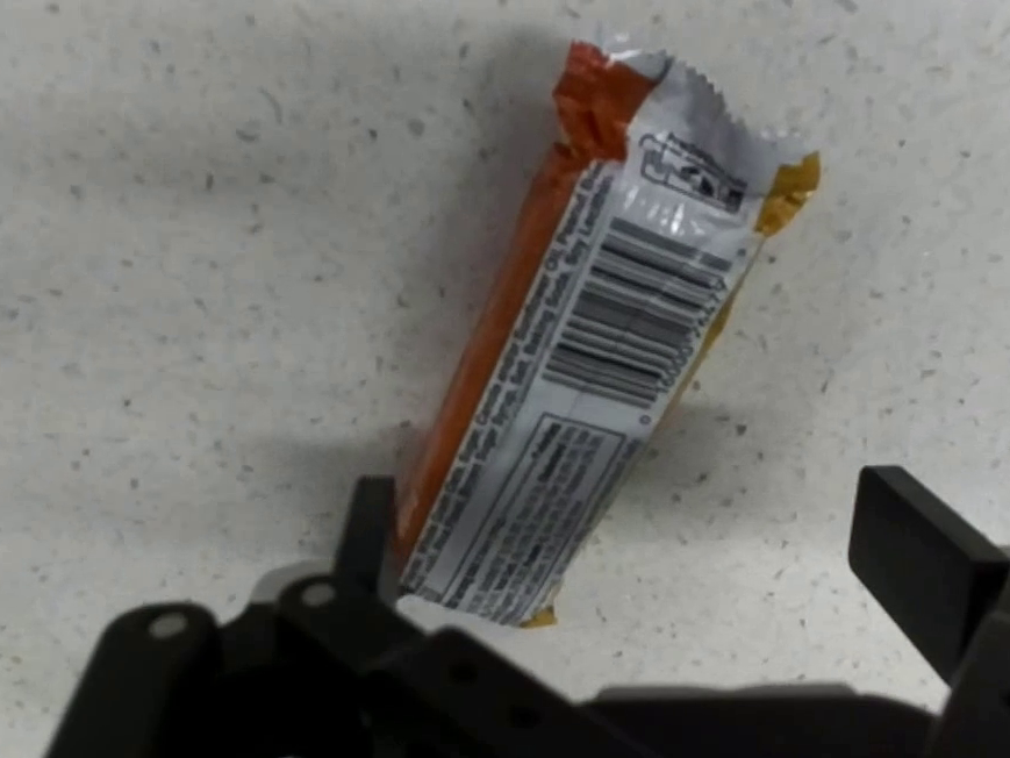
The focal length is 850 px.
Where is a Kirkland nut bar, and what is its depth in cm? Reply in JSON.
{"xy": [668, 187], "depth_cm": 14.2}
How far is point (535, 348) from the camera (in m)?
0.152
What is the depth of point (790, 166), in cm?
14.5
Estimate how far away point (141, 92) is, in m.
0.156
